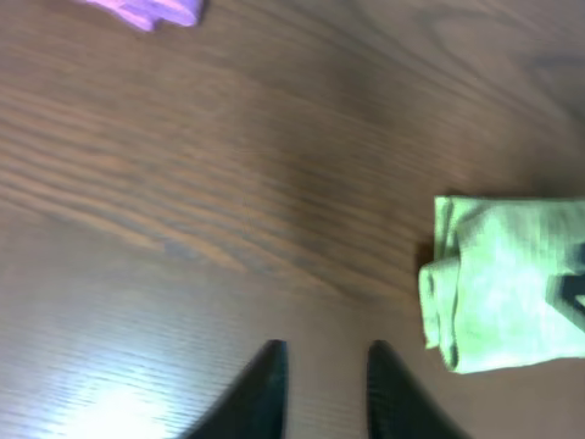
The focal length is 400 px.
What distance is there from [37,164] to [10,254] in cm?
6.1

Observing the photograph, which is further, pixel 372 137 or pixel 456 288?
pixel 372 137

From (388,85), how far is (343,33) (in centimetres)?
5.7

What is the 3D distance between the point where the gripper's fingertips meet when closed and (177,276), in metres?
0.207

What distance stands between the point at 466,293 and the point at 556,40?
0.912 feet

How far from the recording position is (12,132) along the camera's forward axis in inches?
10.96

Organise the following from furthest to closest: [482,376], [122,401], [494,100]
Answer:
[494,100]
[482,376]
[122,401]

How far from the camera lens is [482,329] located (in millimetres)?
281

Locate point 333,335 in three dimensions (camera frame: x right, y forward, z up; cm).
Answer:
(3.1, 29.5, -8.7)

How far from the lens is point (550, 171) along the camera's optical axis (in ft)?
1.130

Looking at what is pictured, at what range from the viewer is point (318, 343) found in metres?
0.293

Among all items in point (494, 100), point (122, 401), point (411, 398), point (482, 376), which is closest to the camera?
point (411, 398)

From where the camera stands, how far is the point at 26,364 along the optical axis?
0.861ft

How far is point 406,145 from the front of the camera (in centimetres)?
32.4

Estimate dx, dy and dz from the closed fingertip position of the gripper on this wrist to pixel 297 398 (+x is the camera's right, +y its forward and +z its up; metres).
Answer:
(-0.002, 0.191, -0.095)

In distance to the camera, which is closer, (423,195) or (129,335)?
(129,335)

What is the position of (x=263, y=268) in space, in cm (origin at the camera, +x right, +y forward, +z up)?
(-2.0, 29.3, -3.6)

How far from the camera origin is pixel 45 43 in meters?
0.289

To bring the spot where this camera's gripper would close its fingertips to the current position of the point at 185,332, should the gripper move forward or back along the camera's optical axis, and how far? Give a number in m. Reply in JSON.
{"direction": "forward", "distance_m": 0.184}

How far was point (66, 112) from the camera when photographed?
0.285m

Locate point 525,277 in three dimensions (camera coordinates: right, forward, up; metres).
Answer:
(0.173, 0.278, -0.043)

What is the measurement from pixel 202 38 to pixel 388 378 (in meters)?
0.303

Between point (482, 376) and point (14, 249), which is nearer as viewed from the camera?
point (14, 249)

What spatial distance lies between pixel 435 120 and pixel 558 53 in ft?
0.525

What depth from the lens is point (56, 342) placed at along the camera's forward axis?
267 mm

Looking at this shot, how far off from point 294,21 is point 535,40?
235 mm

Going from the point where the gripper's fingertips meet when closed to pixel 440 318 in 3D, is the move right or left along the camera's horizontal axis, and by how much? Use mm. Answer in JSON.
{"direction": "right", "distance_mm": 105}
